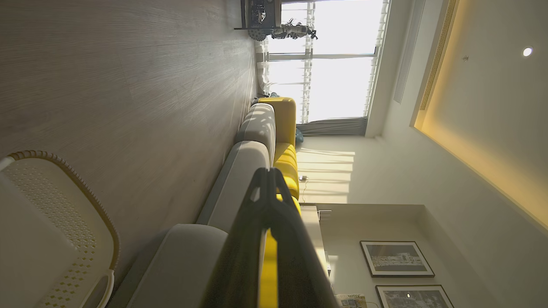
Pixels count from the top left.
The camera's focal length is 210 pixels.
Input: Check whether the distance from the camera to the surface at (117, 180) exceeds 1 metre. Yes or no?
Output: No.
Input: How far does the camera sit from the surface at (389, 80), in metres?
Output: 3.834 metres.
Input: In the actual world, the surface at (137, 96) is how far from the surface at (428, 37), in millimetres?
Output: 3999 millimetres.
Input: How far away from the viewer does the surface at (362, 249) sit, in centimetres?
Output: 240.7 centimetres.
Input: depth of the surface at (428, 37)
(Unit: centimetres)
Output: 308.6 centimetres.
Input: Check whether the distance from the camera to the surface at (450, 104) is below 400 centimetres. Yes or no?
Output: Yes.
